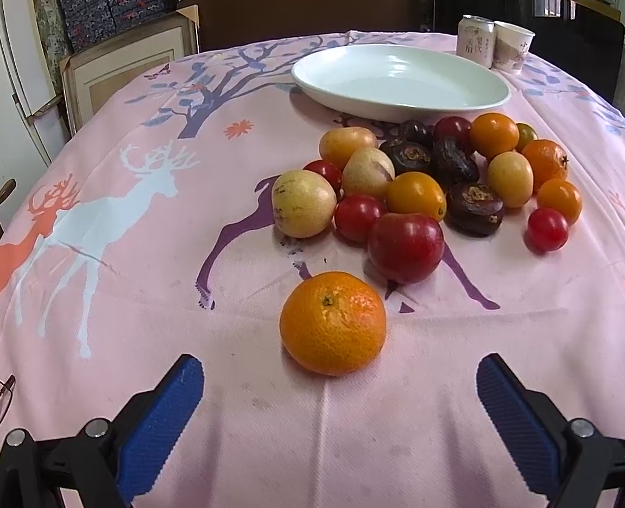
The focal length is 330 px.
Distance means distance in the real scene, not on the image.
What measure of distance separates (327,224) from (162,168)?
190mm

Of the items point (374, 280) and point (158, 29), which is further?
point (158, 29)

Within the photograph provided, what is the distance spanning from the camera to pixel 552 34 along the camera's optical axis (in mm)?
1008

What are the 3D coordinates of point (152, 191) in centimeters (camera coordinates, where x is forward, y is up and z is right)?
(26.8, 5.5, -14.1)

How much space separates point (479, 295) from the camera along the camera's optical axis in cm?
17.2

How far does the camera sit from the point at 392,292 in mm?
181

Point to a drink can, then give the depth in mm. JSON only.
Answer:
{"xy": [474, 40], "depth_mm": 409}

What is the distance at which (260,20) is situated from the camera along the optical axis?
0.995 m

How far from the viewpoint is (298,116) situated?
0.330 m

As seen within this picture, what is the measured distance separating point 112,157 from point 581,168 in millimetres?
492

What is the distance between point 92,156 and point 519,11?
114.96 inches

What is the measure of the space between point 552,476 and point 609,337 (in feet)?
0.487

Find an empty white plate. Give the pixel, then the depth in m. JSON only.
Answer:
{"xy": [401, 81], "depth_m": 0.380}

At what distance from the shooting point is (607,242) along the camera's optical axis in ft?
0.601

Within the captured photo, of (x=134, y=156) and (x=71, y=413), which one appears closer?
(x=71, y=413)

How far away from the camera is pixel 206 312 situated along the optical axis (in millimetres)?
182

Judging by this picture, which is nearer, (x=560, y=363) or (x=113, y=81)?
(x=560, y=363)

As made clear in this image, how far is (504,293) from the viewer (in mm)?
171

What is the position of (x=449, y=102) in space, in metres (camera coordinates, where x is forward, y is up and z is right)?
(0.330, 0.174, 0.152)

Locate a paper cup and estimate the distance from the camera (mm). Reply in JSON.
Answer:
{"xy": [512, 45], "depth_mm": 395}
